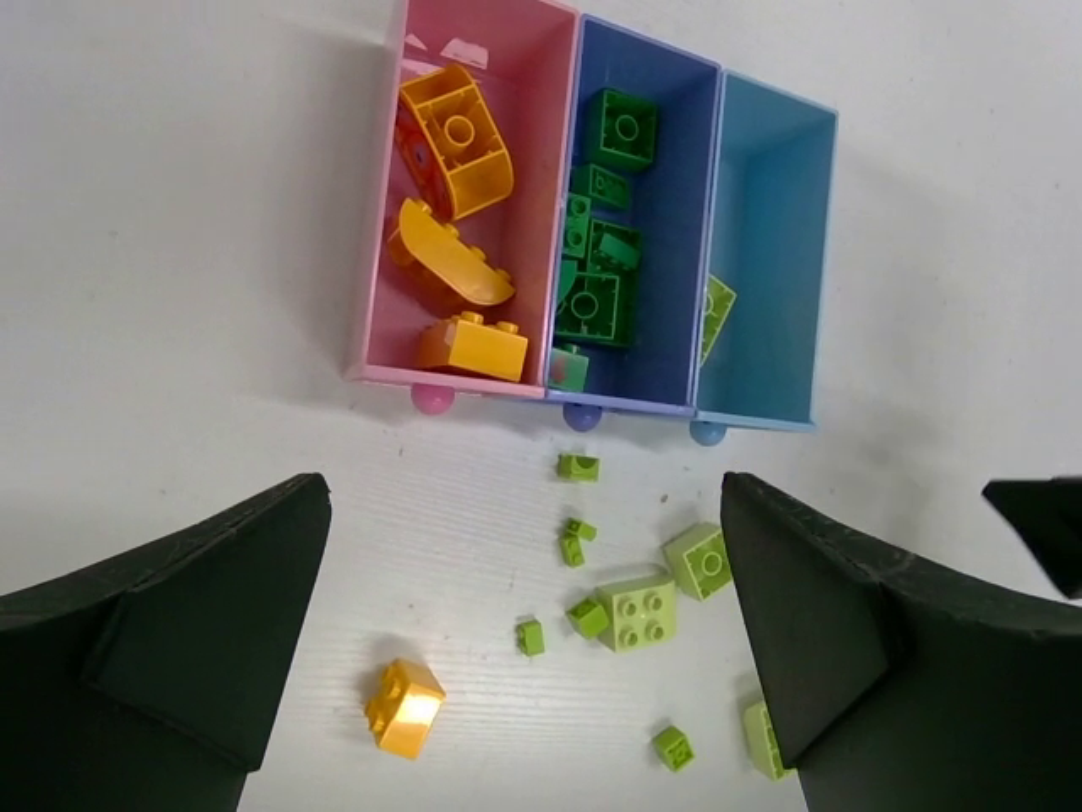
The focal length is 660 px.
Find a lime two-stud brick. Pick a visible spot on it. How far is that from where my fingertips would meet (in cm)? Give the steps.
Where the fingertips would meet: at (519, 487), depth ~ 14.9 cm
Lime two-stud brick: at (673, 751), depth ~ 37.3 cm
Forward = object depth - fingertip depth = 37.3 - 14.9 = 22.4 cm
Right of the fingertips ~ 7.8 cm
Down from the fingertips ~ 17.5 cm
Straight-line distance = sqrt(forward**2 + right**2 + down**2) = sqrt(22.4**2 + 7.8**2 + 17.5**2) = 29.5 cm
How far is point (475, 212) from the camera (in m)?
0.33
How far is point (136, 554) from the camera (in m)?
0.10
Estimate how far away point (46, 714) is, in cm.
6.8
